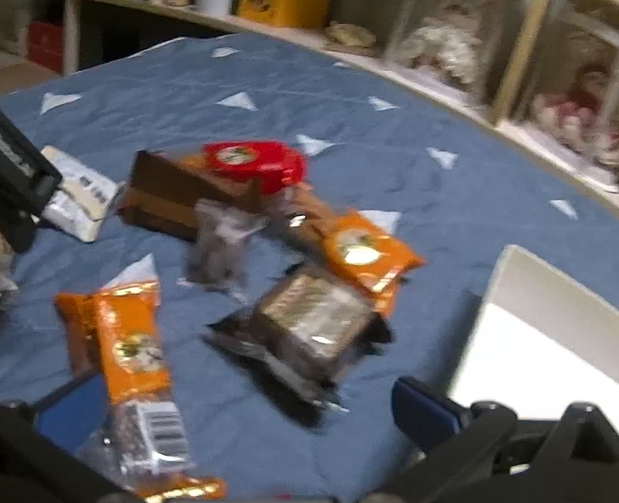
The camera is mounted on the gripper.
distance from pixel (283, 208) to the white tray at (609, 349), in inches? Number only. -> 11.1
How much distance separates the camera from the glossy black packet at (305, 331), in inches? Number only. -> 9.0
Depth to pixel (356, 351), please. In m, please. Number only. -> 0.250
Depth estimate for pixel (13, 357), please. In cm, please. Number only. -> 18.9
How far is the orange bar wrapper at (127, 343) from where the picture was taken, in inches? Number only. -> 7.5
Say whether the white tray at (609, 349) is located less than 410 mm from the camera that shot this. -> yes
